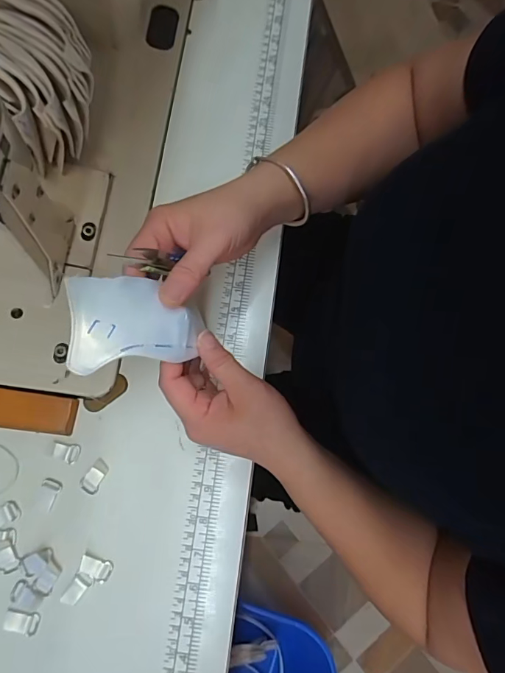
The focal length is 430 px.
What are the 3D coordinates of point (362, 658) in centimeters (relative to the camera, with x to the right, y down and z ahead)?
(25.8, 75.5, 100.6)

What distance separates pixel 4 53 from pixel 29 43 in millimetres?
22

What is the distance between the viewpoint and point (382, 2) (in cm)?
82.1

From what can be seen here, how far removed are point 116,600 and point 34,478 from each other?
120 millimetres

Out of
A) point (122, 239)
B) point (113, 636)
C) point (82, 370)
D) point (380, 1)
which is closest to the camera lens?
point (82, 370)

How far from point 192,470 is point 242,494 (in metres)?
0.05

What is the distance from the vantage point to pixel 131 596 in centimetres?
34.5

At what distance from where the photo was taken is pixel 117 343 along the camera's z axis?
27.0 cm

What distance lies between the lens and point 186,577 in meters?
0.35

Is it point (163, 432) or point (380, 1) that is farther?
point (380, 1)

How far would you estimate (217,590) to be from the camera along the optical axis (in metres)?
0.35

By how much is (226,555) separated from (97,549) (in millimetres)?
105

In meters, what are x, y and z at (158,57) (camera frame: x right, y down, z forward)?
(-0.098, -0.291, 0.447)

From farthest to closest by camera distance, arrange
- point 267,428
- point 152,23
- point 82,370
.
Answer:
point 152,23
point 267,428
point 82,370

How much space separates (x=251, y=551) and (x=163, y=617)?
76.5 cm

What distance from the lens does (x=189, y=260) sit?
28.8cm

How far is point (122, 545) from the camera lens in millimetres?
353

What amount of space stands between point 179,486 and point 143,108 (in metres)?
0.37

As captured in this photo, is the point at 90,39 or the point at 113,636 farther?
the point at 90,39

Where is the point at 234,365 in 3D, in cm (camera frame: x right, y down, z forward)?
(-1.3, 2.1, 31.2)

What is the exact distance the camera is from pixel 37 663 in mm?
333

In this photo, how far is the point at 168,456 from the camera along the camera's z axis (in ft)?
1.22

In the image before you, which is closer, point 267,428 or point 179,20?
point 267,428
